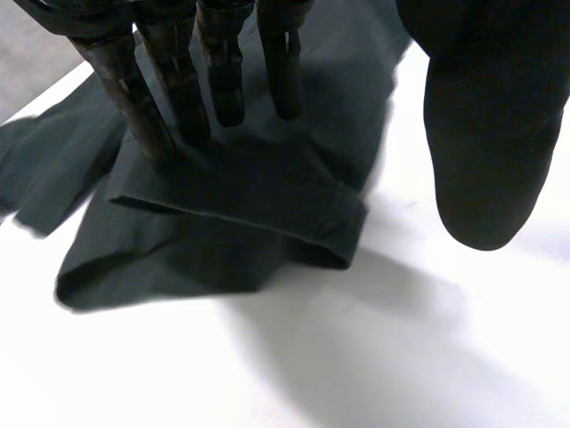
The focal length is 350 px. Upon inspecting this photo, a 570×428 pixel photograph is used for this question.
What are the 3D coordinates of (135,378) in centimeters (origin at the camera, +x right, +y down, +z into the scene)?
(-9.4, 10.2, 21.9)

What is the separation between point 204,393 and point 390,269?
13.8 cm

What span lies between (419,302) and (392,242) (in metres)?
0.045

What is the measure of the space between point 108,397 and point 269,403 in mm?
103

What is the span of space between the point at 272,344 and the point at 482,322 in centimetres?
12.3

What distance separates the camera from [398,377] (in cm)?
19.1

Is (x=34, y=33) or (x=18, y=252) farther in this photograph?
(x=34, y=33)

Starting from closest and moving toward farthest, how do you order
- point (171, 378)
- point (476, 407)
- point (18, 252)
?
point (476, 407) < point (171, 378) < point (18, 252)

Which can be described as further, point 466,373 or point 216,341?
point 216,341

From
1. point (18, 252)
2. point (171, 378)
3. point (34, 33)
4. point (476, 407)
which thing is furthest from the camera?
point (34, 33)

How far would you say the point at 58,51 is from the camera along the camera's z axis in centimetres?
67.3

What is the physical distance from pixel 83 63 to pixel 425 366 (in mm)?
802

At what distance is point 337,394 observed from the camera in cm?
19.2

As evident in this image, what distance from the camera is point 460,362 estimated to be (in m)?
0.189

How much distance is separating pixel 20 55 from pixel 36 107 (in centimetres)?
11.2

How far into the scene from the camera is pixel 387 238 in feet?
0.789

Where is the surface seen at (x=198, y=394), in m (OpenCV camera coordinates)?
(-0.052, 0.105, 0.206)

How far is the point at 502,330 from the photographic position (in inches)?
7.65

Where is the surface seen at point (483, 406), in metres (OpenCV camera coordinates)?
(0.100, 0.096, 0.176)

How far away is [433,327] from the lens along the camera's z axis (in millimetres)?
202

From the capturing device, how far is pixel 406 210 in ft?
0.823

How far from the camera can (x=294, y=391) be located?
0.197 m
